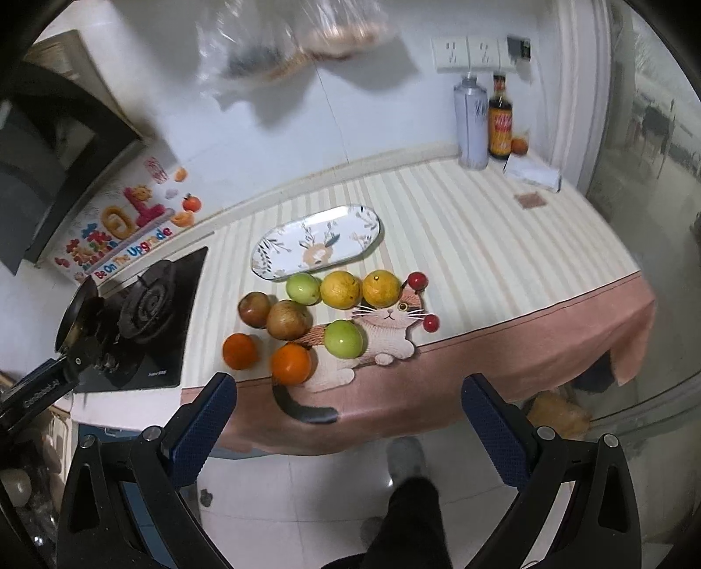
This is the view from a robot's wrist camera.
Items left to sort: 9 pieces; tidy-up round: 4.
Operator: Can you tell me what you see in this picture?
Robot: I see a kitchen counter with a striped cloth, an empty patterned plate, a group of round fruits over a cat picture, two bottles by the wall and a black stove on the left.
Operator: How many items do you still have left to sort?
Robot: I have 9 pieces left to sort.
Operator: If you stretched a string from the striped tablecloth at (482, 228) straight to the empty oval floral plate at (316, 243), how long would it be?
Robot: Approx. 34.5 cm
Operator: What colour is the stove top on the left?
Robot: Black.
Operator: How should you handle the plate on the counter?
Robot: Grip it gently by the rim and keep it level so that it doesn't slip or chip.
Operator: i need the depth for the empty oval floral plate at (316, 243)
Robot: Approx. 56.0 cm
